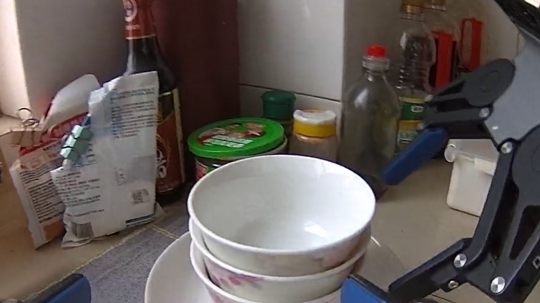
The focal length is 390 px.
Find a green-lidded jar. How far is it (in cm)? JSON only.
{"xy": [236, 145], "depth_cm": 37.9}
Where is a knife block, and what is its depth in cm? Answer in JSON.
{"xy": [200, 62], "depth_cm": 42.4}
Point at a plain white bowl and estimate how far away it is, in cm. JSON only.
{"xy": [280, 201], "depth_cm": 25.8}
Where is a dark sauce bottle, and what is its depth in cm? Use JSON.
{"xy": [148, 55], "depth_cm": 37.3}
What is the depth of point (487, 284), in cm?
12.9
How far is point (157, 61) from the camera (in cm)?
37.9
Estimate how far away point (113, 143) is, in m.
0.359
